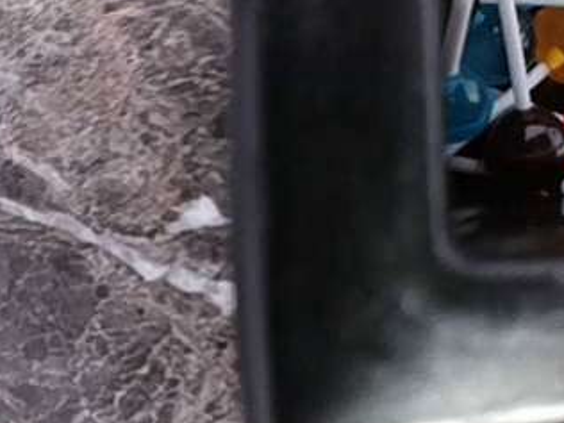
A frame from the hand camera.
- nearer of the point at (227, 238) and the point at (356, 75): the point at (356, 75)
- Distance (the point at (227, 238), the point at (143, 184)): 22 millimetres
- camera range to the point at (143, 184): 130 millimetres
- viewer distance to the point at (213, 65): 130 millimetres
